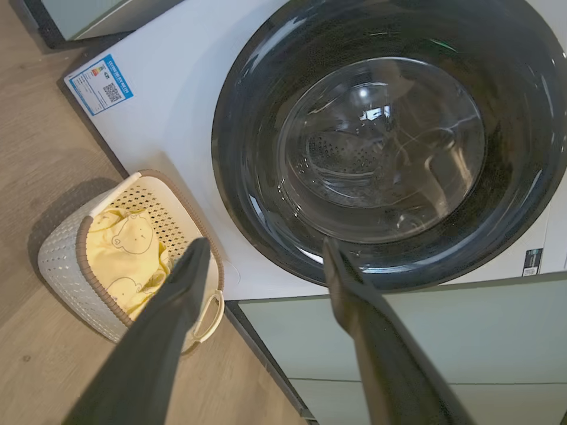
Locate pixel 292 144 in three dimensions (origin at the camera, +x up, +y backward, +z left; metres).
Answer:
(0.110, -0.474, -0.014)

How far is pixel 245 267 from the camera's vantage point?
0.668 m

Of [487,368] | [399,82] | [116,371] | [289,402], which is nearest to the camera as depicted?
[116,371]

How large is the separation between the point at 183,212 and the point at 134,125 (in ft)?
0.597

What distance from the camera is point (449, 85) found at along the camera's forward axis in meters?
0.381

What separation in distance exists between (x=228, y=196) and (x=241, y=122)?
0.133 m

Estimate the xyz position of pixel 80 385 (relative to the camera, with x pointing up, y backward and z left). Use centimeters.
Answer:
(-28.1, -44.6, 32.9)

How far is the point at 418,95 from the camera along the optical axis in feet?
1.311

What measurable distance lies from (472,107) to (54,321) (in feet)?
2.246

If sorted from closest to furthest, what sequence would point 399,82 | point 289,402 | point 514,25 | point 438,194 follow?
point 514,25, point 399,82, point 438,194, point 289,402

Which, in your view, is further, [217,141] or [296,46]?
[217,141]

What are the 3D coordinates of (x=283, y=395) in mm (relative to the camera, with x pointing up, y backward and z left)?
(-692, -1102, -2)

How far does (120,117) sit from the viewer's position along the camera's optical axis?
1.642ft

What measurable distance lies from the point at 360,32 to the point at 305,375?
0.956 m

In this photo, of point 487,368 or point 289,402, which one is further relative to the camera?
point 289,402

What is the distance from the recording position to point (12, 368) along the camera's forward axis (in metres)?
0.365

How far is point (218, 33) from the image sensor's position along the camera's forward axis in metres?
0.384

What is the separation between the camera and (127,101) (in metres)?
0.477

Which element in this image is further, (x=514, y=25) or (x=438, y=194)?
(x=438, y=194)

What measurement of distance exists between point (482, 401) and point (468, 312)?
1.412ft

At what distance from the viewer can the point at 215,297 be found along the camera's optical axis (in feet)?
1.910

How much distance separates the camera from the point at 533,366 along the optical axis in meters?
0.675

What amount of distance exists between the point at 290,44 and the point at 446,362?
0.799 meters
